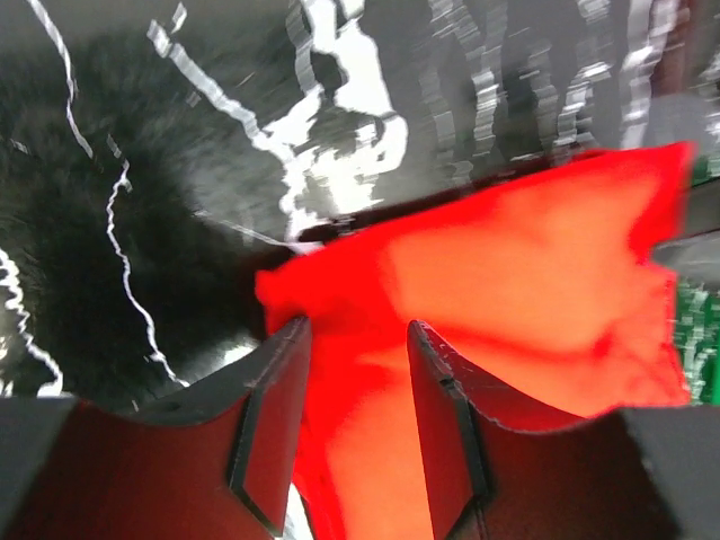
Operator: What distance is the red cloth at (x=529, y=281) from the camera at?
Robot: approx. 200 millimetres
Operator: What's the z-distance of pixel (x=402, y=49) from the camera?
Robot: approx. 163 millimetres
Operator: how much further back is pixel (x=510, y=56) compared to pixel (x=159, y=220)
Robot: approx. 65 millimetres
Operator: Camera-to-pixel (x=322, y=428) range?
Robot: approx. 157 millimetres
Operator: How long would a straight line from pixel (x=322, y=428) to pixel (x=149, y=156) be?
Robot: approx. 106 millimetres
Operator: What's the camera depth reading for pixel (x=472, y=221)?
Robot: approx. 179 millimetres
Operator: Camera-to-pixel (x=149, y=156) range?
Robot: approx. 124 millimetres
Operator: How far back from the lens is pixel (x=500, y=37)?
Robot: approx. 189 millimetres
